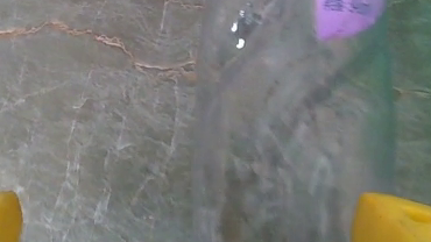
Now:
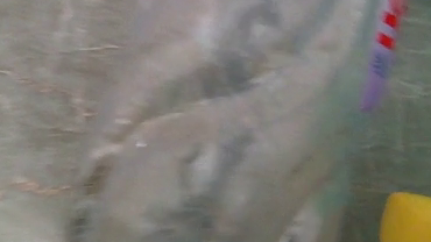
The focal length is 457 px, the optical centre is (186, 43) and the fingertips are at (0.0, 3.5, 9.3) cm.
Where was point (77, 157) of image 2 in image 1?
[103, 11]
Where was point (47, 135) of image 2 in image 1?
out of view
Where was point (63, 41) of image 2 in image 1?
out of view
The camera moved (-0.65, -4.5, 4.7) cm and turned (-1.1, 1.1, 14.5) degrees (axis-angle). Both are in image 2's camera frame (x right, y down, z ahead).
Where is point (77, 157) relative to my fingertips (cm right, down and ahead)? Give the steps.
Match in image 1: (103, 11)
Lens distortion: small
Corrected for the turn = (103, 11) rotated by (1.1, -1.1, -14.5) degrees = (87, 25)
Disparity in y = 25 − 157 = -132 px
Pixels from centre = 25 − 43 = -18 px
Depth = (focal length × move down − pixels from centre × move ahead) / disparity = (457 × (-4.5) − (-18) × 4.7) / (-132) = (-2056.5 − (-84.6)) / (-132) = -1971.9 / (-132) = 14.9 cm
Right of the camera = (x − centre x) × depth / focal length = (77 − 186) × 14.9 / 457 = -3.6 cm
Down from the camera = (y − centre y) × depth / focal length = (157 − 43) × 14.9 / 457 = 3.7 cm
Offset = (right, down, depth) − fingertips = (-3.6, 3.7, 14.9) − (0.0, 3.5, 9.3) = (-3.6, 0.2, 5.6) cm
Between the fingers? no
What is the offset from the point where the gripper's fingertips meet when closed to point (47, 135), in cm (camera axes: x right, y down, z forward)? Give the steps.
Match in image 1: out of view, so can't triangulate
Depth ≈ 15.4 cm
Right of the camera = (x − centre x) × depth / focal length = (47 − 186) × 15.4 / 457 = -4.7 cm
Down from the camera = (y − centre y) × depth / focal length = (135 − 43) × 15.4 / 457 = 3.1 cm
Offset = (right, down, depth) − fingertips = (-4.7, 3.1, 15.4) − (0.0, 3.5, 9.3) = (-4.7, -0.4, 6.1) cm
Between the fingers? no
